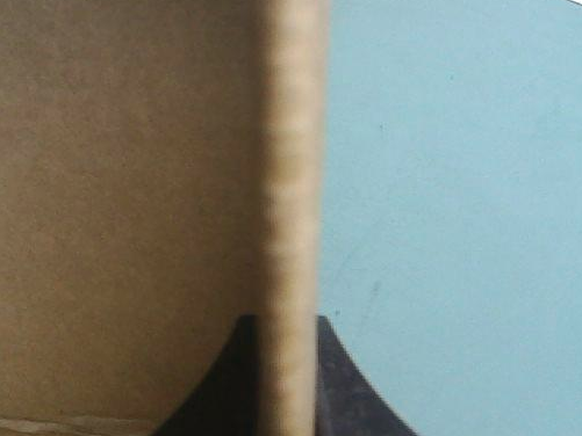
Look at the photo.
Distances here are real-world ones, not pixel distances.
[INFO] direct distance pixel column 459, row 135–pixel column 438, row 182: 5.3 cm.
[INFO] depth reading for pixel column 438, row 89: 52.9 cm.
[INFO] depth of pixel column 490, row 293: 46.4 cm.
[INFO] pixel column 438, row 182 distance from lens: 49.5 cm.
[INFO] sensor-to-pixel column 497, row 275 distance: 47.0 cm.
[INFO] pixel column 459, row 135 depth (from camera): 51.4 cm.
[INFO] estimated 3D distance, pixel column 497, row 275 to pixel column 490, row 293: 1.7 cm.
